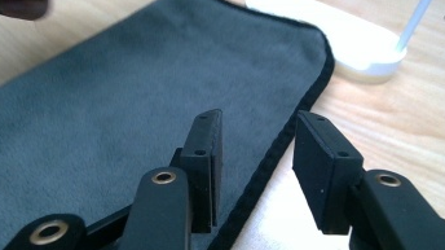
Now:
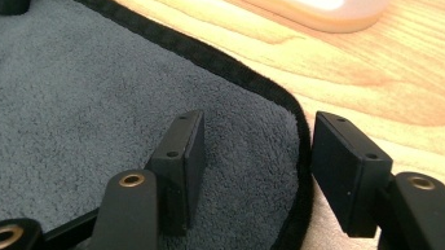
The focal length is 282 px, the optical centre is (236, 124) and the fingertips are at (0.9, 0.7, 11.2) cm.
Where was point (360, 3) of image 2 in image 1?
[378, 68]
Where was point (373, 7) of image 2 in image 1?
[385, 71]
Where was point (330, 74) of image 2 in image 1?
[359, 103]
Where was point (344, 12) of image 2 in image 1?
[369, 72]
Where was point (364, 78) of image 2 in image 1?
[378, 107]
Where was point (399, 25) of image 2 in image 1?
[401, 84]
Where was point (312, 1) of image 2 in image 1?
[351, 64]
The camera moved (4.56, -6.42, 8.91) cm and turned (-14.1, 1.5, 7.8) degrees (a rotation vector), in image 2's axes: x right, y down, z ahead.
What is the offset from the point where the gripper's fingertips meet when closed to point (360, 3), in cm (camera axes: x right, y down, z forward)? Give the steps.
Same point in image 1: (378, 68)
Lens distortion: small
With the camera's turn undone = (378, 68) rotated by (14.1, -1.5, -7.8) degrees = (367, -29)
Parallax in y = -29 - 3 = -32 px
Pixels from centre = -29 - 124 = -153 px
Depth = (focal length * move down - pixels from centre * move ahead) / parallax = (282 * (-6.42) - (-153) * 8.91) / (-32) = (-1810.44 - (-1363.23)) / (-32) = -447.21 / (-32) = 14.0 cm
Right of the camera = (x - centre x) * depth / focal length = (360 - 236) * 14.0 / 282 = 6.2 cm
Down from the camera = (y - centre y) * depth / focal length = (3 - 124) * 14.0 / 282 = -6.0 cm
Offset = (right, down, depth) - fingertips = (6.2, -6.0, 14.0) - (0.9, 0.7, 11.2) = (5.3, -6.7, 2.8) cm
Would closing now pinch that exact spot? no
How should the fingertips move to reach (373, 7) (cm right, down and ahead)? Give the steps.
Same point in image 1: (385, 71)
Lens distortion: small
With the camera's turn undone = (385, 71) rotated by (14.1, -1.5, -7.8) degrees = (375, -26)
Parallax in y = -26 - 7 = -33 px
Pixels from centre = -26 - 124 = -150 px
Depth = (focal length * move down - pixels from centre * move ahead) / parallax = (282 * (-6.42) - (-150) * 8.91) / (-33) = (-1810.44 - (-1336.5)) / (-33) = -473.94 / (-33) = 14.4 cm
Right of the camera = (x - centre x) * depth / focal length = (373 - 236) * 14.4 / 282 = 7.0 cm
Down from the camera = (y - centre y) * depth / focal length = (7 - 124) * 14.4 / 282 = -6.0 cm
Offset = (right, down, depth) - fingertips = (7.0, -6.0, 14.4) - (0.9, 0.7, 11.2) = (6.1, -6.7, 3.2) cm
Would closing now pinch that exact spot? no
